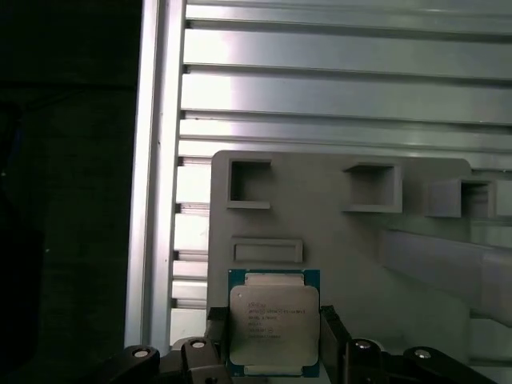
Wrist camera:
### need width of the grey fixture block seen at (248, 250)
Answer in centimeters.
about 1.8 cm

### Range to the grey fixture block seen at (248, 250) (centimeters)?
about 25.1 cm

